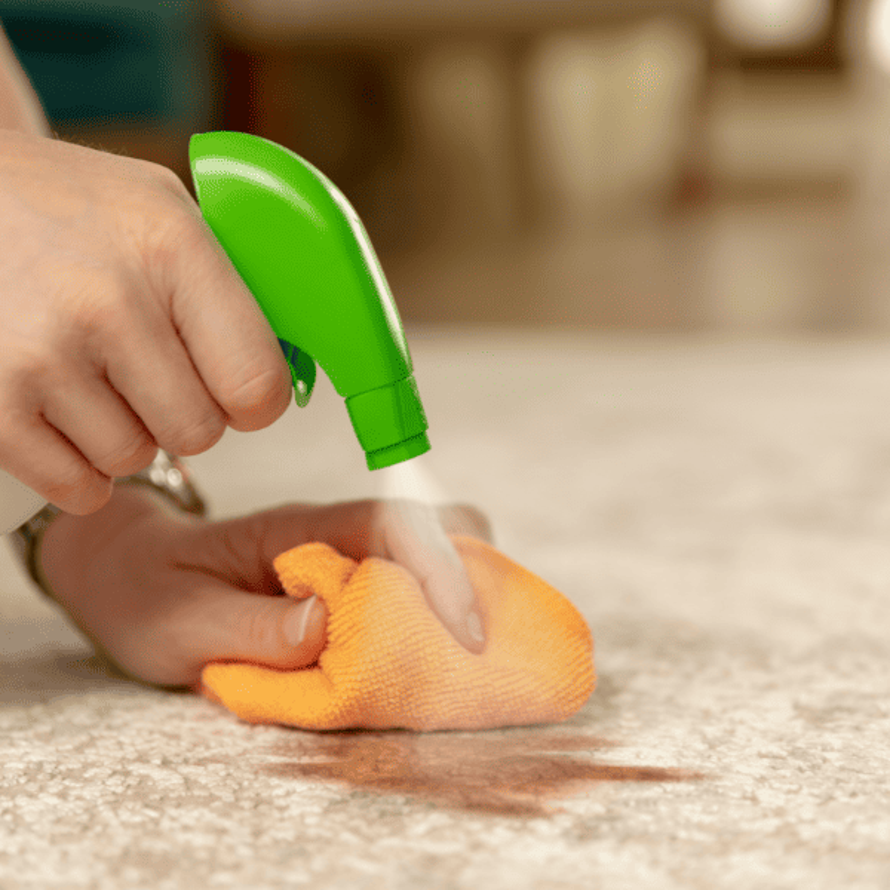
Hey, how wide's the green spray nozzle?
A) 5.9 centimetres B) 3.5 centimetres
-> B)
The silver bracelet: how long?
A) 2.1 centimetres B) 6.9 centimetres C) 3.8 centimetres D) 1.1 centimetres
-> B)
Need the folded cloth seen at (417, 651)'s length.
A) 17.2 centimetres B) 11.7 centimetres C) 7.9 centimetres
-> B)
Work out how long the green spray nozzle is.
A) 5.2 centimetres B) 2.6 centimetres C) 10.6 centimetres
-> C)
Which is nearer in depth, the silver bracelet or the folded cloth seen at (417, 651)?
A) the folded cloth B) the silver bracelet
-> A)
